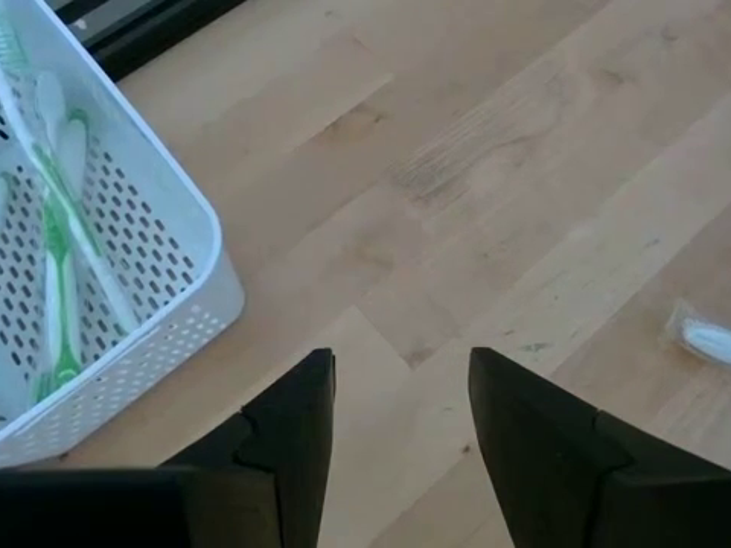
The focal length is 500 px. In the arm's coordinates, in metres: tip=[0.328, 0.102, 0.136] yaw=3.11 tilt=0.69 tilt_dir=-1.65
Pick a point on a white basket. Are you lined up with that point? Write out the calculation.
White basket: at (189, 306)
Spot straight below the gripper: (363, 413)
Offset right in the picture ≈ -0.069 m
Offset up in the picture ≈ 0.033 m
Picture right, in the arm's axes = (cos(yaw), sin(yaw)) = (cos(3.11), sin(3.11)) = (-1.000, 0.032)
Picture up, in the arm's axes = (-sin(yaw), cos(yaw)) = (-0.032, -1.000)
Move = offset right · picture right + offset up · picture up = -0.069 · (-1.000, 0.032) + 0.033 · (-0.032, -1.000) = (0.068, -0.035) m
Target = tip + move = (0.328, 0.102) + (0.068, -0.035) = (0.396, 0.067) m
Distance to move = √(0.068² + (-0.035)²) = 0.076 m
Lined up (within 0.02 m)? 0.076 ≥ 0.02, so no
